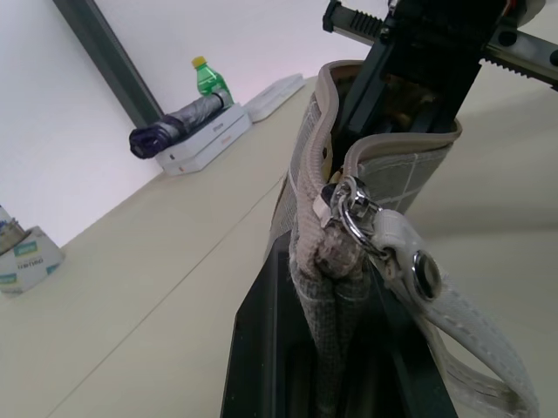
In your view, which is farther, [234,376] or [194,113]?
[194,113]

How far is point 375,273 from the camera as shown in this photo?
0.221ft

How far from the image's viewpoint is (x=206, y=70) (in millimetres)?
696

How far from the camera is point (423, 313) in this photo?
0.062 meters

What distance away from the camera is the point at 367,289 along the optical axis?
61 mm

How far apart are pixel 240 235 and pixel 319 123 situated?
242 mm

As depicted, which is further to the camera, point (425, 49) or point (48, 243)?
point (48, 243)

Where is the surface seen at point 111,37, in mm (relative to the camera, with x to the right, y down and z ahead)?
(-407, -423, 828)

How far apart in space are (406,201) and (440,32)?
0.063 meters

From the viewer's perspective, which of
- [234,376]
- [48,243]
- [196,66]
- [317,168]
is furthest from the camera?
[196,66]

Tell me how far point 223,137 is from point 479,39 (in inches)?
20.47

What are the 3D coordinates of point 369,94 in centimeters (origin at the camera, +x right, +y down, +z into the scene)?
(3.3, -4.2, 12.3)

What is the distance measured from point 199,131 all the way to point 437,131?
0.501 m

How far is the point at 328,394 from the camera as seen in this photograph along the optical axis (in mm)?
62

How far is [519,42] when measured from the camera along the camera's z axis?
0.125m

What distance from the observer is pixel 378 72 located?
0.124 m

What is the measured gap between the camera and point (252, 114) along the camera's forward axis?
2.184 ft

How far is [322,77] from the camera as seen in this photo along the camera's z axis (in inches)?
4.58

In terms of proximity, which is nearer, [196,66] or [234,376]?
[234,376]

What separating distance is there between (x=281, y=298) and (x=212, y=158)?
0.544 m

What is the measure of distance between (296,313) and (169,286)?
0.269 meters

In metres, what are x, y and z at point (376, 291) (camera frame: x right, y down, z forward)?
(0.019, 0.015, 0.066)

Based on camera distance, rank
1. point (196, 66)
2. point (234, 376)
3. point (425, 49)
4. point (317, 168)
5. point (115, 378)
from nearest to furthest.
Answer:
point (234, 376)
point (317, 168)
point (425, 49)
point (115, 378)
point (196, 66)
